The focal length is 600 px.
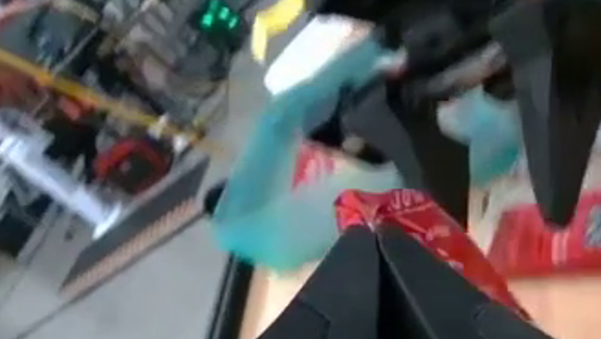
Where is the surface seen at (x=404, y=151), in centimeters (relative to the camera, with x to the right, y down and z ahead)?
(4.5, -0.8, 25.4)

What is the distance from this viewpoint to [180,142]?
4.248m

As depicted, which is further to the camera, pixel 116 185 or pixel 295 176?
pixel 116 185

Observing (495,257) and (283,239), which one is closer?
(495,257)

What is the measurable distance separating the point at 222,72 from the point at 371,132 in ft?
14.662

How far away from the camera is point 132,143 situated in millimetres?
4038

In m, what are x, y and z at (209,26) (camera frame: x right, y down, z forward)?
(-0.712, -1.128, 4.691)

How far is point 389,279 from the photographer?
85 millimetres

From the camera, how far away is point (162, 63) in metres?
4.364

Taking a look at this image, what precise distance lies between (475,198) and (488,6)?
169 millimetres

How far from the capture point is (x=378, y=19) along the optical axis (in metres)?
0.260

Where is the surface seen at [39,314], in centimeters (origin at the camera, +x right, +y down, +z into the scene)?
(-177.6, 98.5, 411.3)

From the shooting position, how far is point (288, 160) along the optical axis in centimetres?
58.0

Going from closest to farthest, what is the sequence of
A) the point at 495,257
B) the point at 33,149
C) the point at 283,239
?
the point at 495,257, the point at 283,239, the point at 33,149

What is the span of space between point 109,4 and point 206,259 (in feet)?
8.089

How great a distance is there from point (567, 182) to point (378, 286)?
145 mm

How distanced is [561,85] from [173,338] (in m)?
2.467

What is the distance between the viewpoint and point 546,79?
0.672 ft

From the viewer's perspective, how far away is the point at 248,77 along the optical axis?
4.217m

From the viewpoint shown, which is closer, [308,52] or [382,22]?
[382,22]

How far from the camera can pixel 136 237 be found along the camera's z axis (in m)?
3.716

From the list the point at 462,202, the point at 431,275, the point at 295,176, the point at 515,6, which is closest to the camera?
the point at 431,275

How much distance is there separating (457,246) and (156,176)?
416.7 centimetres
